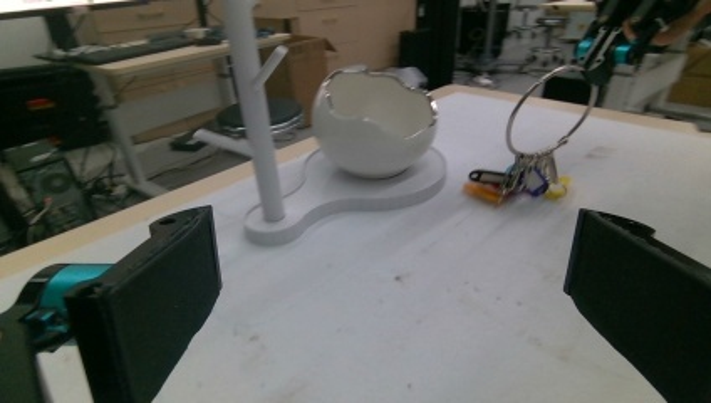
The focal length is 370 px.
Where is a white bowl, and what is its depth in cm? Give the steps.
Pixel: (361, 131)
Endpoints: (317, 96), (425, 151)
Apparent size = √((425 − 317)² + (151 − 96)²) = 121 px
Real size ≈ 12.3 cm
Depth = focal length × real size / apparent size = 370 × 12.3 / 121 = 37.6 cm
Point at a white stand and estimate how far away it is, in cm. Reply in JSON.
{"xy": [332, 192], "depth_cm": 38.2}
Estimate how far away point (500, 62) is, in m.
3.552
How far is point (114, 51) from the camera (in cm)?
128.6
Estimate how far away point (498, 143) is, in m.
0.509
